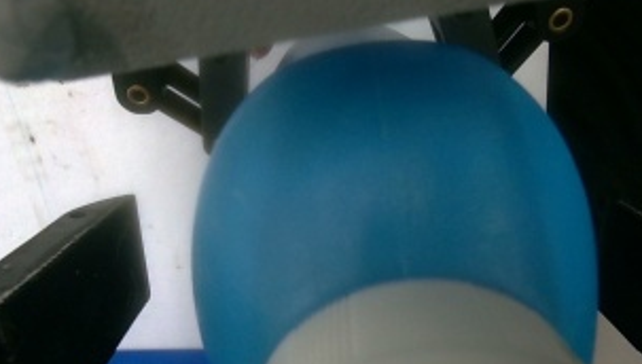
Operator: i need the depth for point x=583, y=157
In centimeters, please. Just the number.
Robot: 33.6
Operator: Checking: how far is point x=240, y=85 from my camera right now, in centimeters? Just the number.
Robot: 10.5
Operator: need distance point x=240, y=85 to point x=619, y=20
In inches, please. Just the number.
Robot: 14.0
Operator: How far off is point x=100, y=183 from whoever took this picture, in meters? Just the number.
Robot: 0.278
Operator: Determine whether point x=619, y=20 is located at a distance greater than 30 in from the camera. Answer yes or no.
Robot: no
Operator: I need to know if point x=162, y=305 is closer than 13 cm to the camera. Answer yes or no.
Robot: no
